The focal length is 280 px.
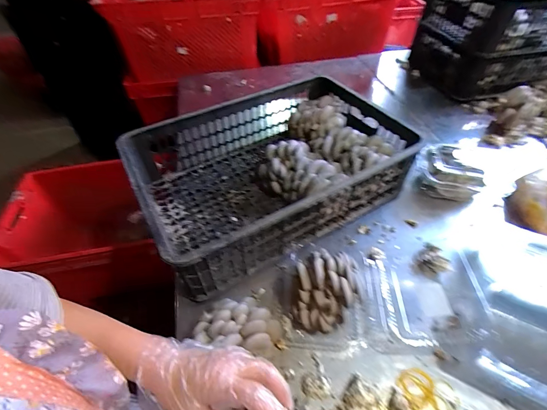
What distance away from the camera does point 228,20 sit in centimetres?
114.9

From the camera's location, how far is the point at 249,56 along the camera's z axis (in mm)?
1371

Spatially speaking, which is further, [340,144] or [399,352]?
[340,144]

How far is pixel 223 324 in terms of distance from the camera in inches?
17.90

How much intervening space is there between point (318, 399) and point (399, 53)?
134.6cm

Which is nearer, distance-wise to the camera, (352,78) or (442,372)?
(442,372)

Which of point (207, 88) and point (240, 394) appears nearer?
point (240, 394)

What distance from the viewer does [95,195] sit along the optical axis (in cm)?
115.7

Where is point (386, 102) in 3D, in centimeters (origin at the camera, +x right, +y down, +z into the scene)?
(42.4, -38.2, 106.6)

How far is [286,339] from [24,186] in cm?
117.0

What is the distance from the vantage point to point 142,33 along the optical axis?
118.7 cm

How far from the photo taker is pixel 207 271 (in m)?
0.50

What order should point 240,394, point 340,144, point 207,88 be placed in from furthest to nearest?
point 207,88 > point 340,144 > point 240,394

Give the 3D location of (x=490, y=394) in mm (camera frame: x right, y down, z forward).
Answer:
(337, 295, 443)

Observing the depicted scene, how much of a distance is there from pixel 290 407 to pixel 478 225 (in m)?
0.60

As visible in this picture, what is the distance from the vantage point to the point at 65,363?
0.22 metres

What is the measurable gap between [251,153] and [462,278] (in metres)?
0.61

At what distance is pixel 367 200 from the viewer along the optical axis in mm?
675

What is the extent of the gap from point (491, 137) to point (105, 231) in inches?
56.26

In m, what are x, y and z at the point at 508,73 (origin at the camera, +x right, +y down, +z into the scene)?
(0.762, -0.428, 0.923)

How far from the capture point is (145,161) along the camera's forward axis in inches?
28.52

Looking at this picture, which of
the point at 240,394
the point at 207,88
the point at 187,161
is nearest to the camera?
the point at 240,394

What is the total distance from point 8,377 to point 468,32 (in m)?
1.23
